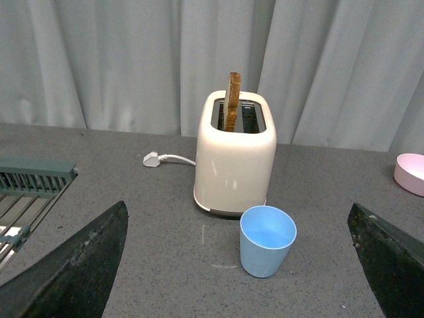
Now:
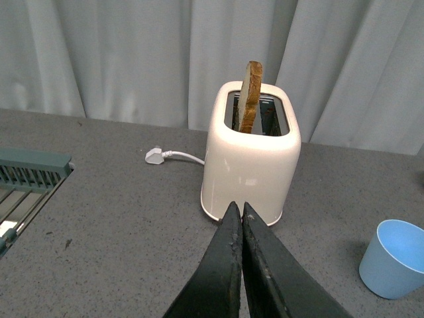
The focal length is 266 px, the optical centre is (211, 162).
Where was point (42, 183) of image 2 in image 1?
[48, 189]
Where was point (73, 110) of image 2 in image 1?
[74, 122]
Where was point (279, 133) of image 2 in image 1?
[258, 131]
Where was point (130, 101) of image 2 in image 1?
[127, 112]
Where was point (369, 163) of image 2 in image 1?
[345, 160]
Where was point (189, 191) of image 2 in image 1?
[183, 189]
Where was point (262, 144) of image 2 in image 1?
[243, 141]
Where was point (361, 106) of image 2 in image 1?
[334, 109]
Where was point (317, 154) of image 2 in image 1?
[298, 153]
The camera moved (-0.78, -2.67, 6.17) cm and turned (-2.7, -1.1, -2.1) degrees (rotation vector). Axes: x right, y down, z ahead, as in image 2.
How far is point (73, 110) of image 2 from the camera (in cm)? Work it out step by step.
Match in image 1: (74, 122)
Lens distortion: small
With the camera's turn undone = (74, 122) rotated by (2.7, 1.1, 2.1) degrees = (81, 105)
Parallax in x = 81 - 73 = 8 px, too small to triangulate
Estimated depth ≈ 68.9 cm
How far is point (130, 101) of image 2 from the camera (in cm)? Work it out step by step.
Match in image 1: (127, 112)
Lens distortion: small
With the camera's turn undone = (127, 112) rotated by (2.7, 1.1, 2.1) degrees = (134, 96)
Parallax in y = 96 - 101 = -5 px, too small to triangulate
Estimated depth ≈ 66.4 cm
